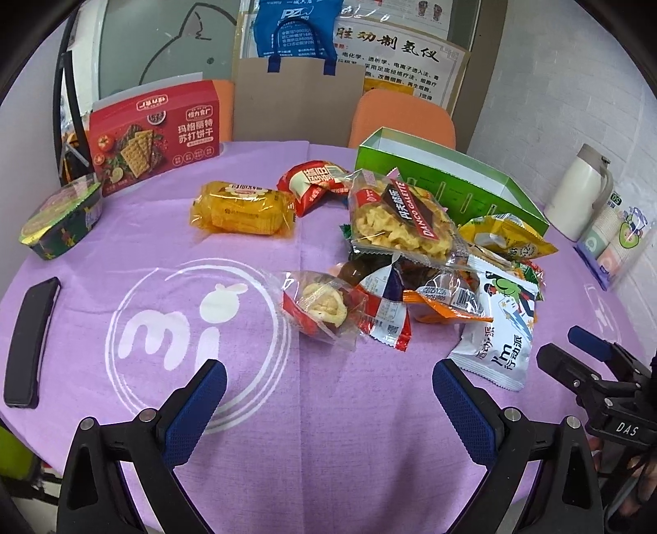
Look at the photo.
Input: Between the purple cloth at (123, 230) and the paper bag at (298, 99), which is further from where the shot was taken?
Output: the paper bag
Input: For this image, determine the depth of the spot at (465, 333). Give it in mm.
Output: 178 mm
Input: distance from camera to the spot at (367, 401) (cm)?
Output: 14.6 cm
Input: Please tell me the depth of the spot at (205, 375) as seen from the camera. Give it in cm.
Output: 9.1 cm
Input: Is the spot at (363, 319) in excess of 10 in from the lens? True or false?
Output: false
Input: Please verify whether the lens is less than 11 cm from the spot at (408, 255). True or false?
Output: false
